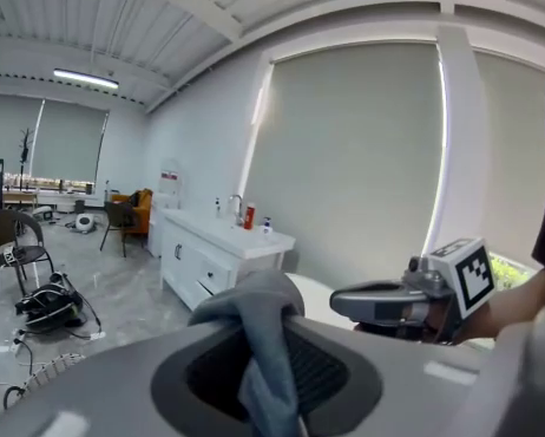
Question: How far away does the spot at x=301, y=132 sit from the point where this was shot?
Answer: approx. 138 cm

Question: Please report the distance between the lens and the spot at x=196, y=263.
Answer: approx. 106 cm

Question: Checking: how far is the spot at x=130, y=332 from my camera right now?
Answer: approx. 83 cm

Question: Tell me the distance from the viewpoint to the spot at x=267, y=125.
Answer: approx. 159 cm

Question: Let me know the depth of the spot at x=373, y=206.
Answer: approx. 106 cm

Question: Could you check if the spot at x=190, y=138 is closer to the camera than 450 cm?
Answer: yep

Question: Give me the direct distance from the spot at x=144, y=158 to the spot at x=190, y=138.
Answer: approx. 225 cm

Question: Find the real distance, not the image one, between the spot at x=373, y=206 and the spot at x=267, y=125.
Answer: approx. 117 cm

